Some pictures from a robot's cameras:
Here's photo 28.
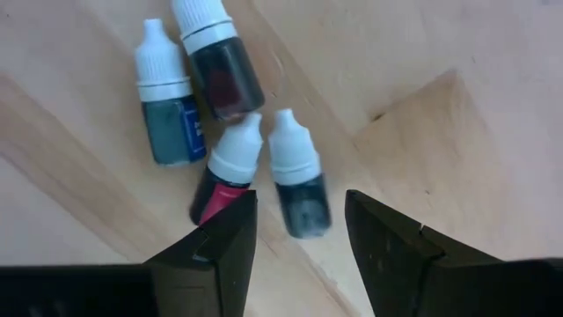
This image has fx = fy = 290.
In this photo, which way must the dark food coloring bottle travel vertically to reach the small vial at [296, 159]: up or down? down
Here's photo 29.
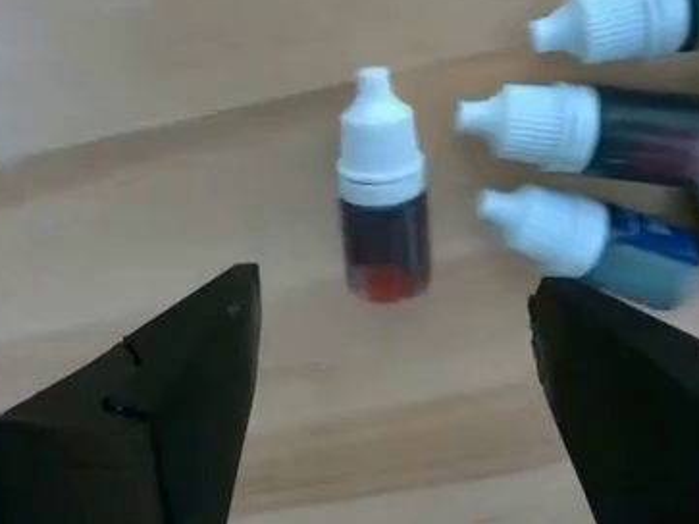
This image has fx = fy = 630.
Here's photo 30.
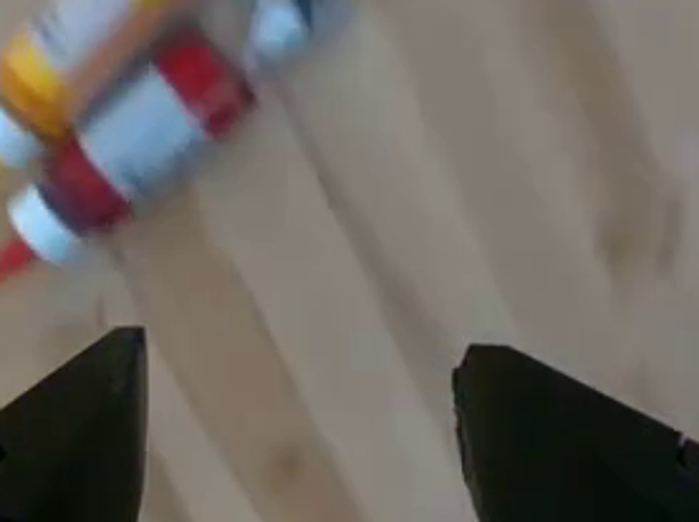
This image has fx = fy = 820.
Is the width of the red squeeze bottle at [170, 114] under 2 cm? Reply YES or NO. NO
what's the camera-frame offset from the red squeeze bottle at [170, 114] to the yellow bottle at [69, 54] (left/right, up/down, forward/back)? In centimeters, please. left 3 cm; up 2 cm; back 1 cm
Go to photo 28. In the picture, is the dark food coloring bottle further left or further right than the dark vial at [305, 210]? left
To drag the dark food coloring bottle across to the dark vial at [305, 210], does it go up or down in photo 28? down
